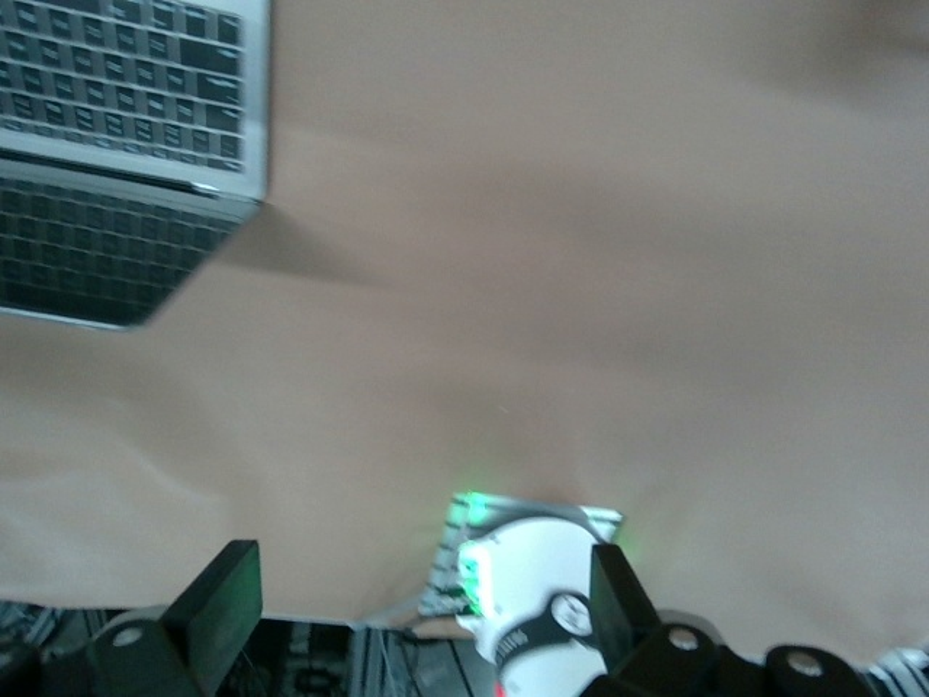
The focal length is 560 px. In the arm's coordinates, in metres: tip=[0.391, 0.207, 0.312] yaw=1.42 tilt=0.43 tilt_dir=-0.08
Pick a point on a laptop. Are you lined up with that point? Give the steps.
Laptop: at (134, 100)
Where the gripper would land: (435, 213)
Error right in the picture ~ -0.199 m
Error up in the picture ~ 0.085 m
Picture right, in the arm's axes = (cos(yaw), sin(yaw)) = (cos(1.42), sin(1.42)) = (0.150, 0.989)
Picture up, in the arm's axes = (-sin(yaw), cos(yaw)) = (-0.989, 0.150)
Move = error right * picture right + error up * picture up = -0.199 * (0.150, 0.989) + 0.085 * (-0.989, 0.150) = (-0.114, -0.184) m
New position = tip + move = (0.391, 0.207) + (-0.114, -0.184) = (0.277, 0.023) m
Length of the move = sqrt((-0.114)**2 + (-0.184)**2) = 0.216 m
Lined up (within 0.02 m)? 0.216 >= 0.02, so no
